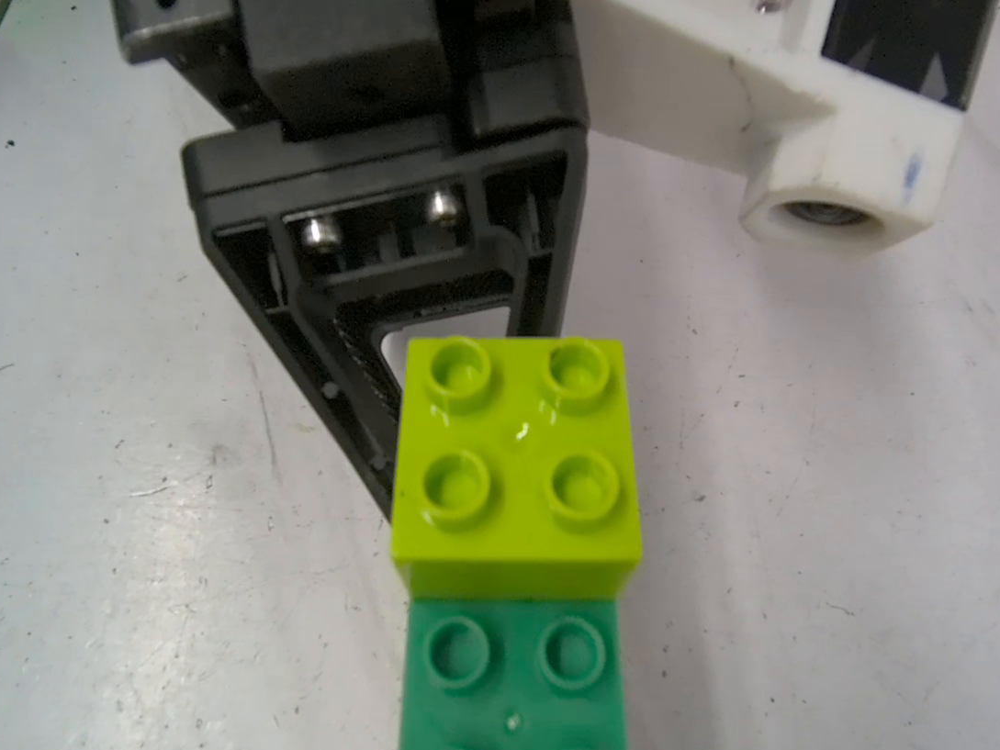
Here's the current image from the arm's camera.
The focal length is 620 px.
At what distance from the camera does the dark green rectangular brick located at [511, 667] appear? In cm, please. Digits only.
8.4
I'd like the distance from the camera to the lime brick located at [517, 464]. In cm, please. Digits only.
8.2
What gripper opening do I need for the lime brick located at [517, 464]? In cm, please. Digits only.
3.1
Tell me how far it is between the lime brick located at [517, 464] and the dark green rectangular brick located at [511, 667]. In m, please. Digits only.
0.026
